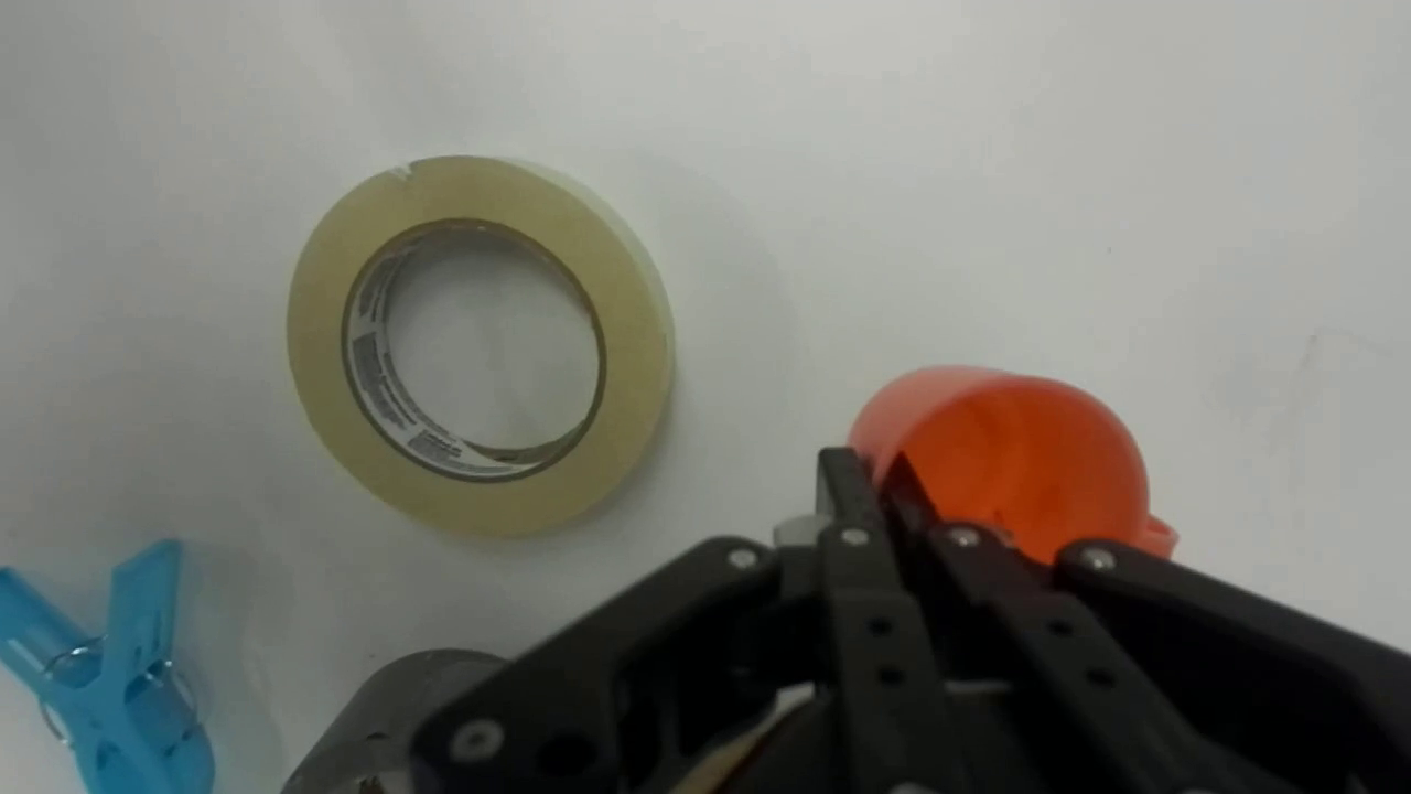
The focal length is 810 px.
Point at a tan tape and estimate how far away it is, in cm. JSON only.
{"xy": [634, 364], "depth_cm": 24.5}
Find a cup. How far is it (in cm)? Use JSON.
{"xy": [1025, 453], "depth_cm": 20.0}
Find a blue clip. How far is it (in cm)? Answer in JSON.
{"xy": [139, 706], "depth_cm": 29.9}
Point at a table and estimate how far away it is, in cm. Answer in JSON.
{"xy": [1213, 164], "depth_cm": 23.9}
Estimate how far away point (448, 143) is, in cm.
25.1
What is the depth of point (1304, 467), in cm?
26.3
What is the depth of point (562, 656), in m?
0.100
